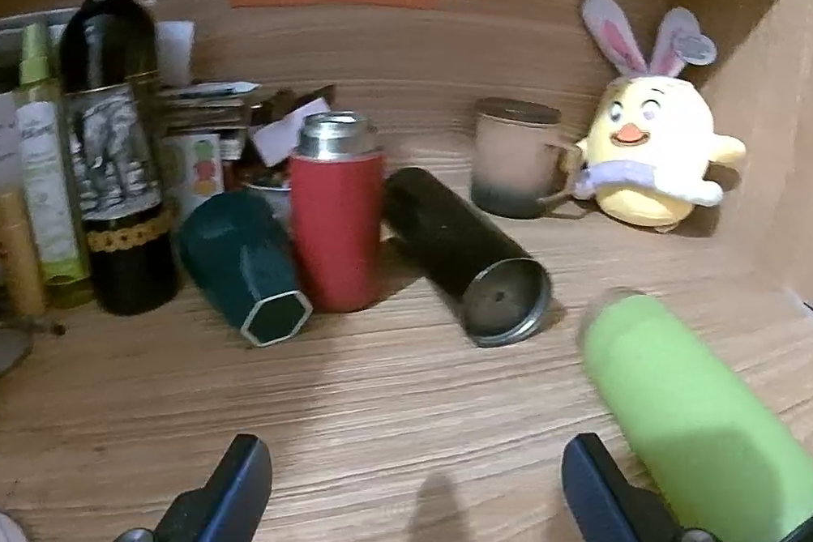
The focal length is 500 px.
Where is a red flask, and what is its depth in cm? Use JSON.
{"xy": [334, 220], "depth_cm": 29.9}
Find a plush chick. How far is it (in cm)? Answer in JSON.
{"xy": [654, 147], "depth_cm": 45.3}
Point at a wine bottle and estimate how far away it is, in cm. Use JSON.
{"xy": [111, 115], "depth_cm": 24.4}
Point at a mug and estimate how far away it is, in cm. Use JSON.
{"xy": [516, 155], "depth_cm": 47.3}
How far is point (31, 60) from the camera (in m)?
0.226
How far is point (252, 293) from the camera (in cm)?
27.5
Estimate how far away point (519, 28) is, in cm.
48.3
